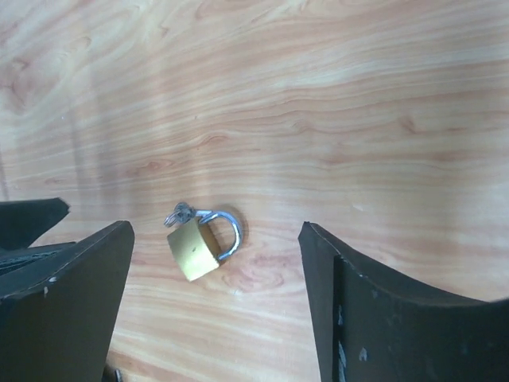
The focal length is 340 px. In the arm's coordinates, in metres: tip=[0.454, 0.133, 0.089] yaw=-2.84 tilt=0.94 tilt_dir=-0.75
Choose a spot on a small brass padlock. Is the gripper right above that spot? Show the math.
Small brass padlock: at (192, 242)
Where the gripper would land: (279, 209)
Gap right in the image ≈ -0.058 m
Gap up in the image ≈ -0.025 m
Image right, in the arm's axes = (cos(yaw), sin(yaw)) = (cos(-2.84), sin(-2.84)) = (-0.955, -0.297)
Image up, in the arm's axes = (-sin(yaw), cos(yaw)) = (0.297, -0.955)
Move = gap right × image right + gap up × image up = -0.058 × (-0.955, -0.297) + (-0.025) × (0.297, -0.955) = (0.048, 0.041) m
New position = tip + move = (0.454, 0.133) + (0.048, 0.041) = (0.502, 0.174) m
Length of the move = √(0.048² + 0.041²) = 0.063 m
Lined up (within 0.02 m)? 0.063 ≥ 0.02, so no
